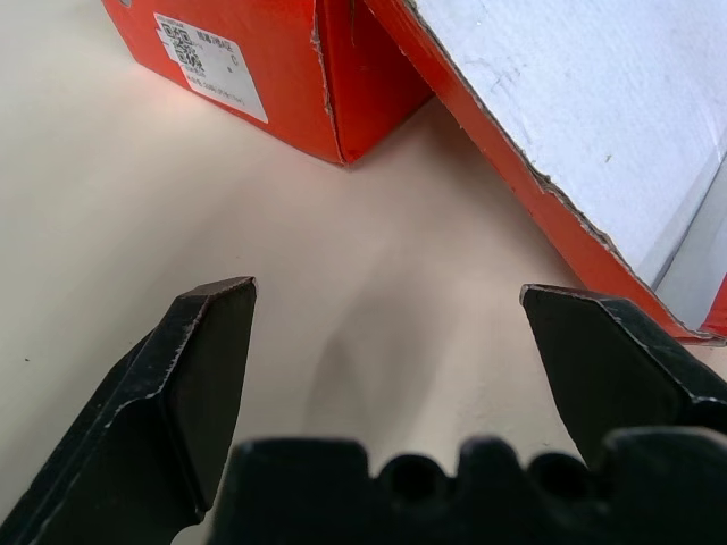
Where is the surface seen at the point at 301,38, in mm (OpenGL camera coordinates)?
(-15, 63, -119)

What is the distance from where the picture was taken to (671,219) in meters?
0.153

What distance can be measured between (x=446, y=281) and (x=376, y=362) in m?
0.036

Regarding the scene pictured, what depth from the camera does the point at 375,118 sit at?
0.530 ft

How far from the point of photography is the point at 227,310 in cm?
8.2

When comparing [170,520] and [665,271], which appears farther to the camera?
[665,271]

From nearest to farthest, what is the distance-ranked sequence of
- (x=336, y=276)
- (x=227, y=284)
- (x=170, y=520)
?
(x=170, y=520) → (x=227, y=284) → (x=336, y=276)

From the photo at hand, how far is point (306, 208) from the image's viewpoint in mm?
158

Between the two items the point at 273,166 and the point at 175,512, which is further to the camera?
the point at 273,166

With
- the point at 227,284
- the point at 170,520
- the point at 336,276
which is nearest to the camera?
the point at 170,520

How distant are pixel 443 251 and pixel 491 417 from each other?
0.055 meters

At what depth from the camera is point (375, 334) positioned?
136mm

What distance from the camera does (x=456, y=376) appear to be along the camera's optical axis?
129mm

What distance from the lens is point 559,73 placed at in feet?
0.425

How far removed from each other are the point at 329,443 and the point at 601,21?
0.537 feet

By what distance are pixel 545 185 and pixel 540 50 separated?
1.64 inches

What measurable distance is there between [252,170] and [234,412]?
4.23 inches

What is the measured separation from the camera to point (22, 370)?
0.413 ft

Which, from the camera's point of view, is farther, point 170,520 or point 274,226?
point 274,226

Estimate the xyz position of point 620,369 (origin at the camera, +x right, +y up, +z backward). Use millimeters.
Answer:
(41, -15, -69)

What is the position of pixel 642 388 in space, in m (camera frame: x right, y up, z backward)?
(0.042, -0.017, -0.065)

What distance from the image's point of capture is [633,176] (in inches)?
5.68

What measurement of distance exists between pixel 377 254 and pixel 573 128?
0.070 meters
